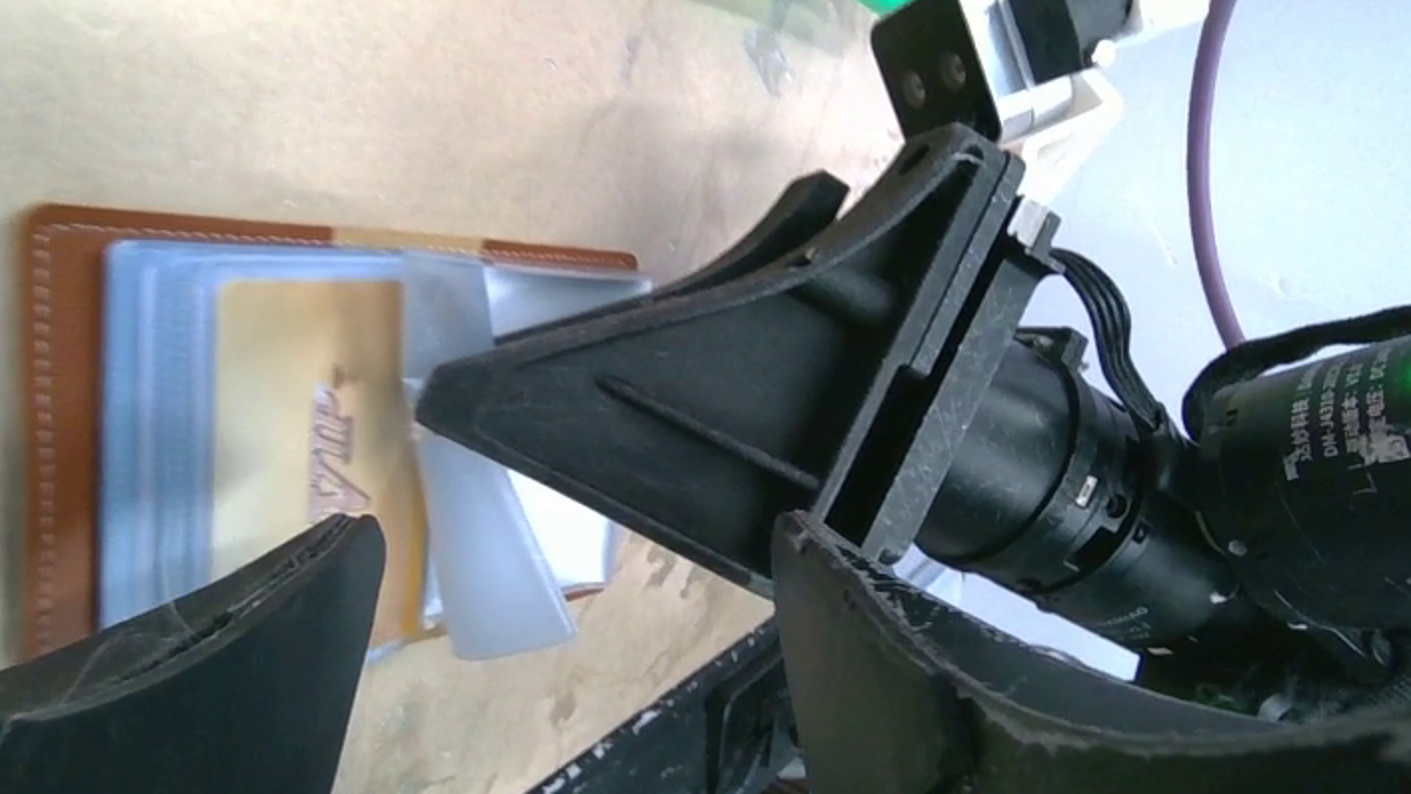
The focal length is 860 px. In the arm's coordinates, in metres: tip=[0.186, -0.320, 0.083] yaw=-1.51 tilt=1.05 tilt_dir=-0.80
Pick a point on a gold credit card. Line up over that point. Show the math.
Gold credit card: at (304, 419)
Going straight down, the gripper lands at: (352, 463)
Offset right in the picture ≈ -0.011 m
Offset up in the picture ≈ 0.013 m
Picture right, in the arm's axes = (cos(yaw), sin(yaw)) = (cos(-1.51), sin(-1.51)) = (0.061, -0.998)
Picture up, in the arm's axes = (-sin(yaw), cos(yaw)) = (0.998, 0.061)
Move = offset right · picture right + offset up · picture up = -0.011 · (0.061, -0.998) + 0.013 · (0.998, 0.061) = (0.012, 0.012) m
Target = tip + move = (0.186, -0.320) + (0.012, 0.012) = (0.198, -0.308) m
Length of the move = √(0.012² + 0.012²) = 0.017 m
Lined up to begin with (within 0.02 m)? 0.017 < 0.02, so yes
